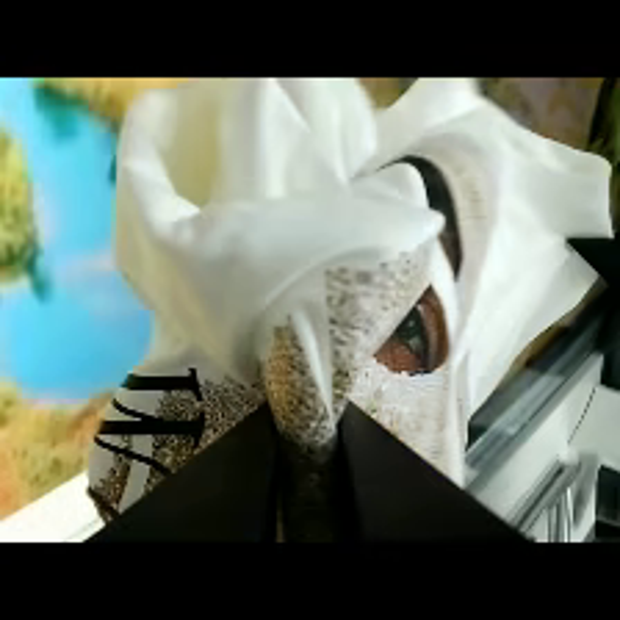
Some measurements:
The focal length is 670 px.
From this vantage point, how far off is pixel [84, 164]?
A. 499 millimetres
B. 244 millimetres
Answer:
B. 244 millimetres
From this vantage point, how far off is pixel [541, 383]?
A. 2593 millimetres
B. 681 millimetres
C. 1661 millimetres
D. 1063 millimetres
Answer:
B. 681 millimetres
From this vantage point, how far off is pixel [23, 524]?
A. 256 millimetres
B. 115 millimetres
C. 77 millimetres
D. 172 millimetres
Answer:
A. 256 millimetres
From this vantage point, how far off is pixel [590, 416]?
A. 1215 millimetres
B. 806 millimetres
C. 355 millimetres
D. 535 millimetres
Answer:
B. 806 millimetres
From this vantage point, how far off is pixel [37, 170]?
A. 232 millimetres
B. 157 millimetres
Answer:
A. 232 millimetres
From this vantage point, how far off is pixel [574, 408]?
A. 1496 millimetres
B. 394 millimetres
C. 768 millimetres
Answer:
C. 768 millimetres
